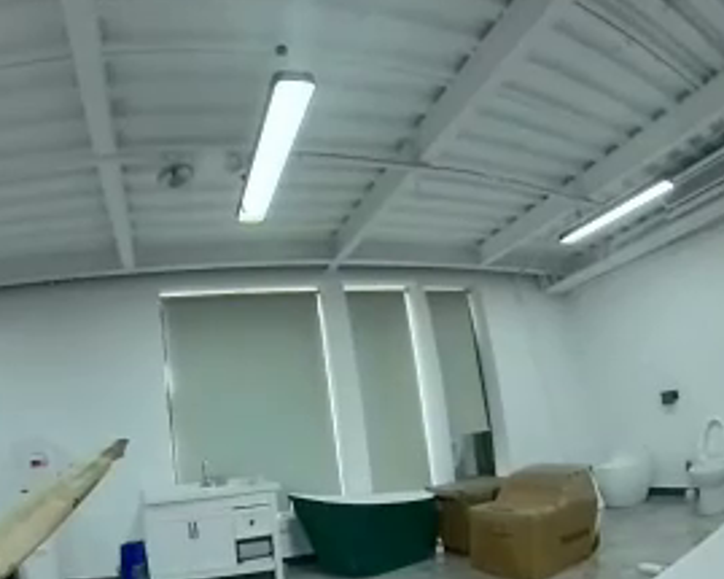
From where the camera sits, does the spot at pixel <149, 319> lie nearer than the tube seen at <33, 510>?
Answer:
no
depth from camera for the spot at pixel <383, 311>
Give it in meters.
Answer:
around 4.338 m
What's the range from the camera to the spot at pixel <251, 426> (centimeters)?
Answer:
around 330.6 cm
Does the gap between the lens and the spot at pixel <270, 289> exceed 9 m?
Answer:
no
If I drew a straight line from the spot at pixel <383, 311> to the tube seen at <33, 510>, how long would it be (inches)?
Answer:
around 164.5 in
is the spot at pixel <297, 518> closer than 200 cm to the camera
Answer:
no
